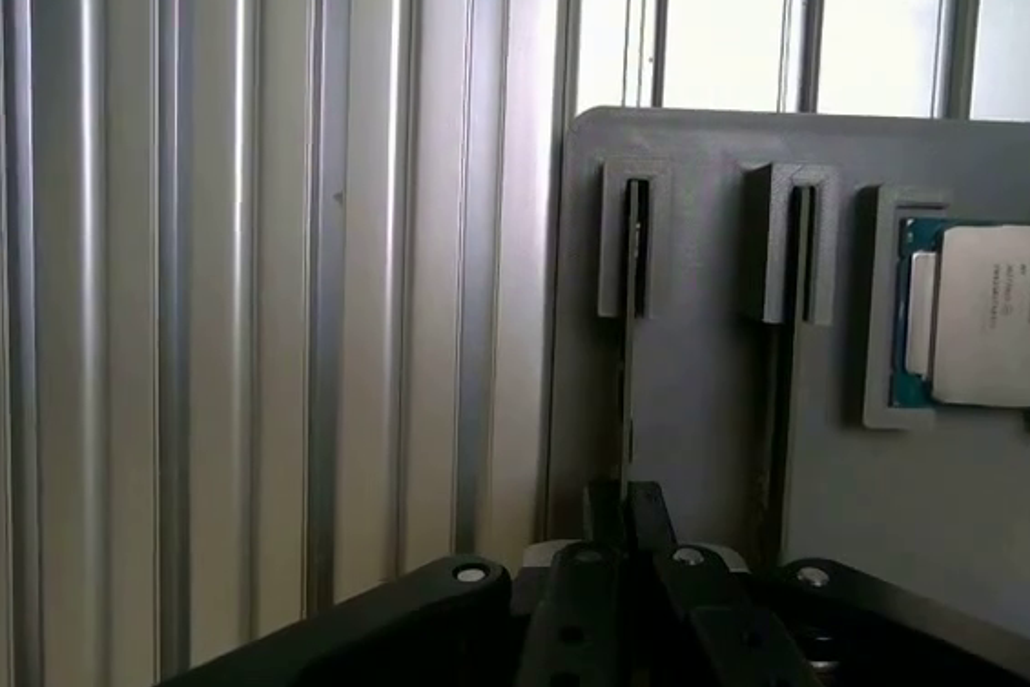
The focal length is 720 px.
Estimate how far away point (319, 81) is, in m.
0.184
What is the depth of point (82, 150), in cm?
18.5
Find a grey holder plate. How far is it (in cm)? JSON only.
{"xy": [999, 516], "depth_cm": 18.2}
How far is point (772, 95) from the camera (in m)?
0.182
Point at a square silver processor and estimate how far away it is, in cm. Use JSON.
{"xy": [1016, 290], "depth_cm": 16.4}
